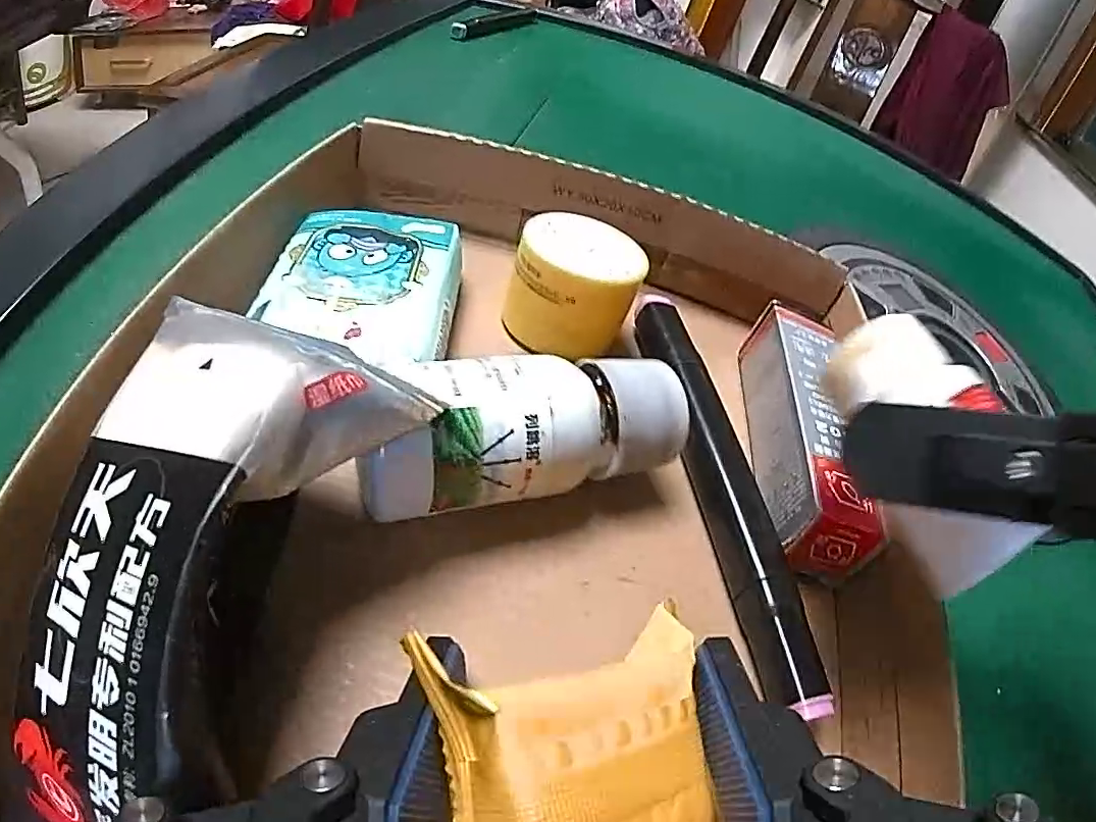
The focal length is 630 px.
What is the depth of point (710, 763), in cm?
10.1
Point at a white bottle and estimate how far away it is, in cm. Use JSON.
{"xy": [521, 433], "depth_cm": 13.2}
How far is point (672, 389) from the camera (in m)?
0.15
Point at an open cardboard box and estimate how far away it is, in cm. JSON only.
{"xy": [540, 172], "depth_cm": 20.9}
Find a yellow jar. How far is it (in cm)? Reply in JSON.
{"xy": [572, 277], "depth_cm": 17.0}
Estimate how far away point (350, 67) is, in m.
0.32
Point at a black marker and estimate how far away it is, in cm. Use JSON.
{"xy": [732, 508], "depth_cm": 16.2}
